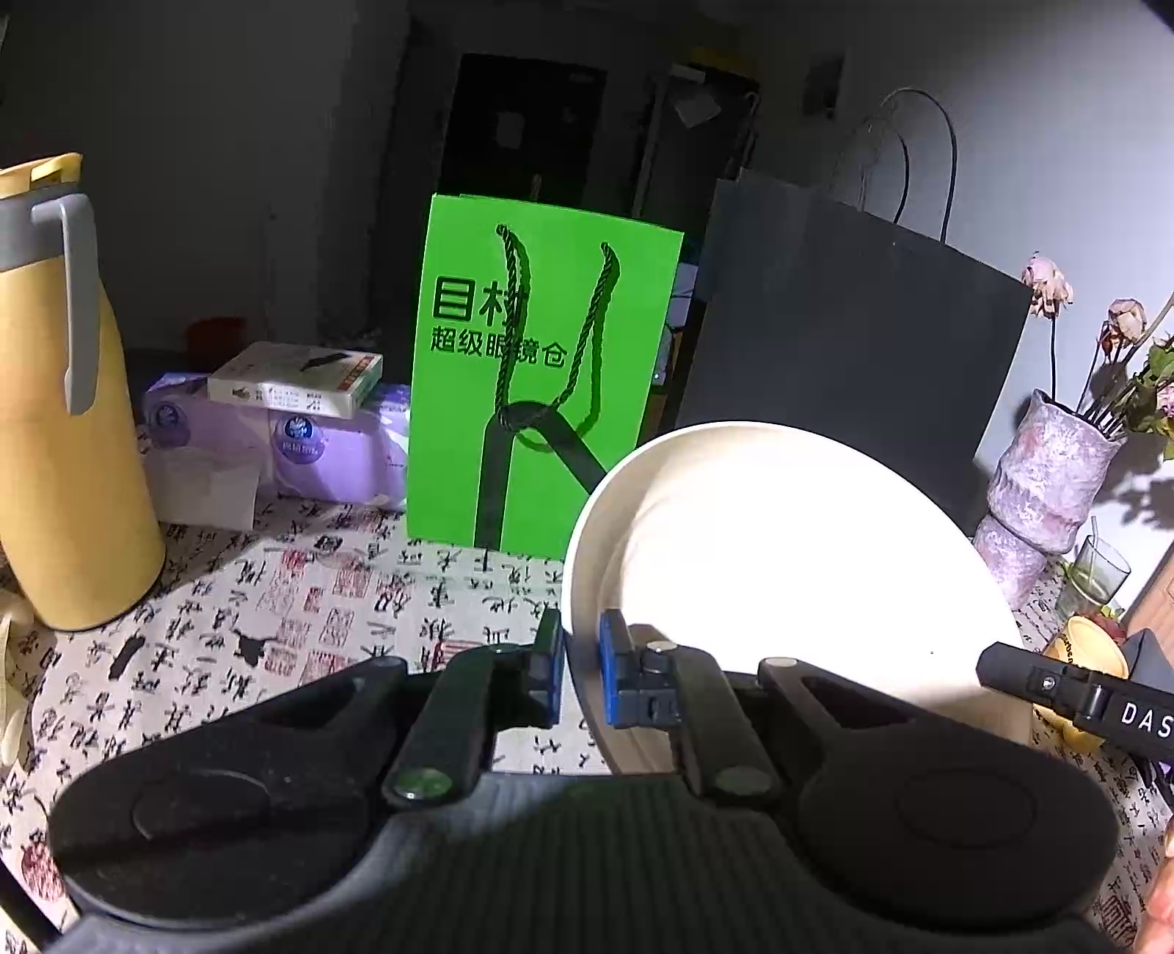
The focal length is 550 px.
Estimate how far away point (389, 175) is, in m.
2.811
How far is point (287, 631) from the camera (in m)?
0.325
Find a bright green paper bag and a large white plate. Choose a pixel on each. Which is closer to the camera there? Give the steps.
Bright green paper bag: at (519, 425), depth ~ 39.8 cm
Large white plate: at (748, 541), depth ~ 21.8 cm
Depths: 21.8 < 39.8
Closer: large white plate
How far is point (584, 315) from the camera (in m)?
0.361
